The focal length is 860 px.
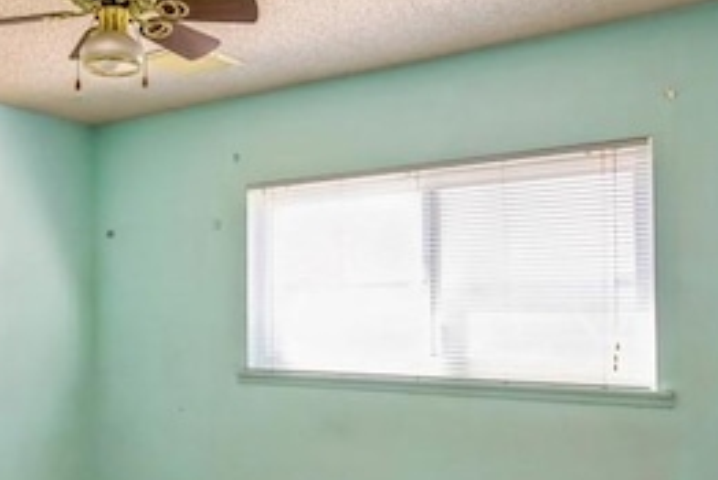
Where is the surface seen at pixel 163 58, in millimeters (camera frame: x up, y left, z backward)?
(611, 670, -2883)

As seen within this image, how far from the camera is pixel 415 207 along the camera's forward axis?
12.3ft

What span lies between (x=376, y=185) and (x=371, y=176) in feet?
0.14

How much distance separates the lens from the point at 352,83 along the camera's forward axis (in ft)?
12.8

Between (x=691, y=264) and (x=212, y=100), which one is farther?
(x=212, y=100)

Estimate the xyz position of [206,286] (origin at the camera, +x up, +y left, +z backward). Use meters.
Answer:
(-0.23, 0.77, -4.24)

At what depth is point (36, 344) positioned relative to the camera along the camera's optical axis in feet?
14.0

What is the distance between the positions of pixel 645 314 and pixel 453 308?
70 cm

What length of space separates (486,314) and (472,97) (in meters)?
0.86

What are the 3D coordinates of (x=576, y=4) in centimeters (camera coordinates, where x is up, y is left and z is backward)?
(79, -71, -319)

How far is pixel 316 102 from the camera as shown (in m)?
3.99

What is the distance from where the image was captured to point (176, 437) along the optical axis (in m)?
4.27

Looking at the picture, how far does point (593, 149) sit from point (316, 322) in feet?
4.51

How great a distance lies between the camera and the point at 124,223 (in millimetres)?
4552

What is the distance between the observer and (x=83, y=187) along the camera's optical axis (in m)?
4.62

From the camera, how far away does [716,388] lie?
3.14 m

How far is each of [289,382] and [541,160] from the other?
4.78 feet

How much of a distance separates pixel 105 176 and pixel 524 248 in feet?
7.72

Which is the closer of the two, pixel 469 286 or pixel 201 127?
pixel 469 286

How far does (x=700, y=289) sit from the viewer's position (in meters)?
3.19

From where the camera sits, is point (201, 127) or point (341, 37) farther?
point (201, 127)
